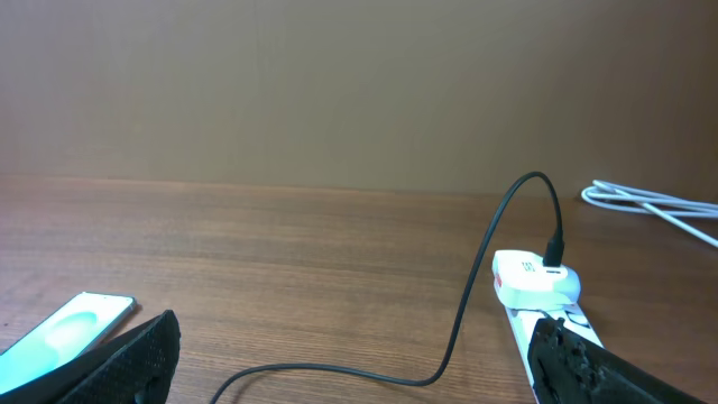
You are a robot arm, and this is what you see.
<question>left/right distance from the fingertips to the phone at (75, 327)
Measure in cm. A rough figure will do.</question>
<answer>left 26</answer>
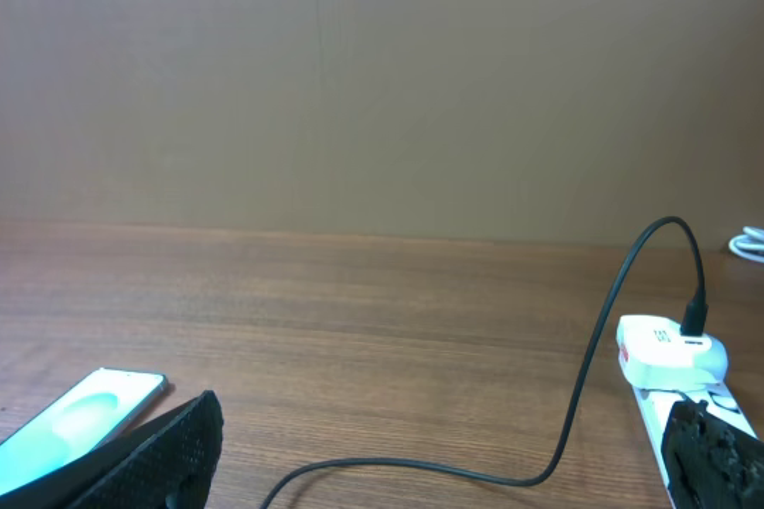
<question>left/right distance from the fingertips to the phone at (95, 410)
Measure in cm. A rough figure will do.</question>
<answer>left 26</answer>
